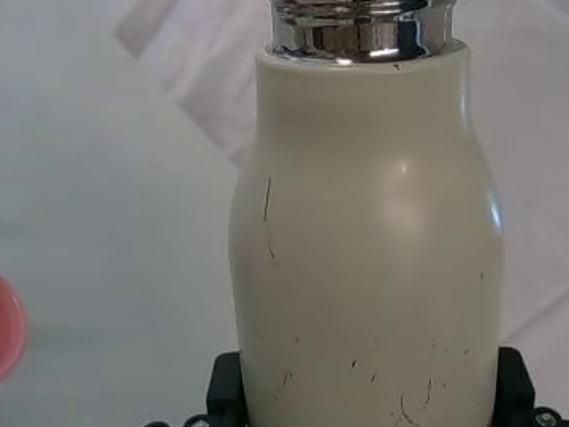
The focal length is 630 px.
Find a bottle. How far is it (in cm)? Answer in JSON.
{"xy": [365, 215], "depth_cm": 12.9}
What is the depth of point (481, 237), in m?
0.14
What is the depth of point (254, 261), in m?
0.14
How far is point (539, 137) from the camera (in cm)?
56.3
